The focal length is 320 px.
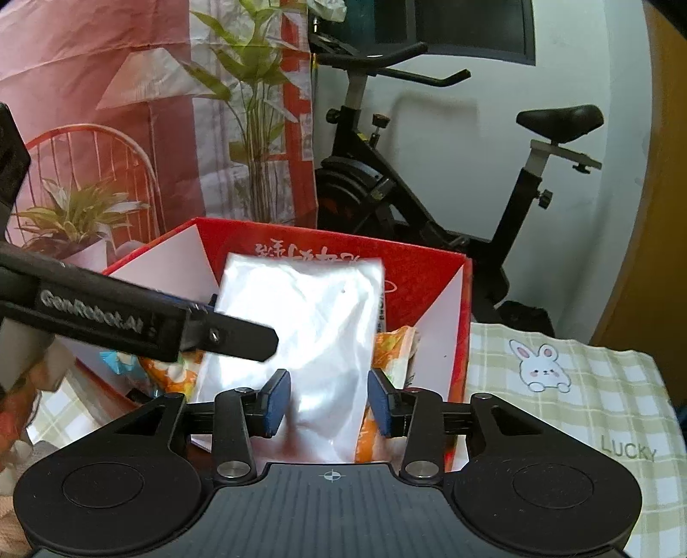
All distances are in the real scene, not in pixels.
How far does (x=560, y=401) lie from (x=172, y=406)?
0.355 m

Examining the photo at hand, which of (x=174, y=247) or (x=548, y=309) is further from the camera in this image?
(x=548, y=309)

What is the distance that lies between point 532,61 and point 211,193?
3.711ft

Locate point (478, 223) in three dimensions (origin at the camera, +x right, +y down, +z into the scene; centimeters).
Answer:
(56.0, -28.5, 108.4)

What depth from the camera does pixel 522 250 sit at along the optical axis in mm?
1022

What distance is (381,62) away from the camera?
1.887ft

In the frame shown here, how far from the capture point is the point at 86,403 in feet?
0.684

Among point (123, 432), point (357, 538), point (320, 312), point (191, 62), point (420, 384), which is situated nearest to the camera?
point (357, 538)

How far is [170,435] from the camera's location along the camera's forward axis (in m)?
0.064

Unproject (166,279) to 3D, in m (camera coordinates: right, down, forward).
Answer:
(-0.178, -0.023, 0.320)

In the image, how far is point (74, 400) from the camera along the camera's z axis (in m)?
0.271

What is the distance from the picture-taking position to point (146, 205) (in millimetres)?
597

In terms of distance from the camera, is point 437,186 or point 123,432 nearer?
point 123,432

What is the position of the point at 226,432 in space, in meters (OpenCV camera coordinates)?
(-0.024, 0.031, 0.069)

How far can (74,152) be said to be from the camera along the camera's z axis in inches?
16.30

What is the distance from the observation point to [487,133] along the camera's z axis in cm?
90.9

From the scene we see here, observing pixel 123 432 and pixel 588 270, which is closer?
pixel 123 432

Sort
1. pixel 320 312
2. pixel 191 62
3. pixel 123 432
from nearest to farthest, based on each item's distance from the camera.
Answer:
1. pixel 123 432
2. pixel 320 312
3. pixel 191 62

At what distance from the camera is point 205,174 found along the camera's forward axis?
690 millimetres

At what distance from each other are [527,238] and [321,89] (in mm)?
935

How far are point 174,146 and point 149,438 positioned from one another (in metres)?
0.715

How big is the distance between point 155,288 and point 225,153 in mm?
536

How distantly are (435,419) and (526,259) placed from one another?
120.2 cm
